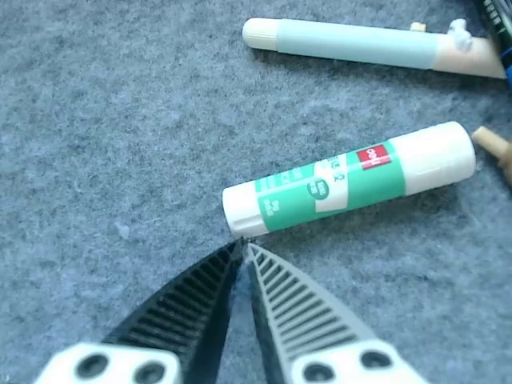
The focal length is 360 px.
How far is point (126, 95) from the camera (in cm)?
17.3
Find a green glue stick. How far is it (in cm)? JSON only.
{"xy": [348, 180], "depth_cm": 13.7}
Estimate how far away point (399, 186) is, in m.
0.14
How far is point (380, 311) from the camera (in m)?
0.15
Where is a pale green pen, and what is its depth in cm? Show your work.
Location: (372, 46)
Edges: (246, 21), (496, 50)
Size in pixels = √((496 − 246)² + (50 − 21)²) = 252 px
Real size ≈ 10.1 cm
Distance from the camera = focal length × real size ÷ size in pixels = 360 × 10.1 ÷ 252 = 14.4 cm
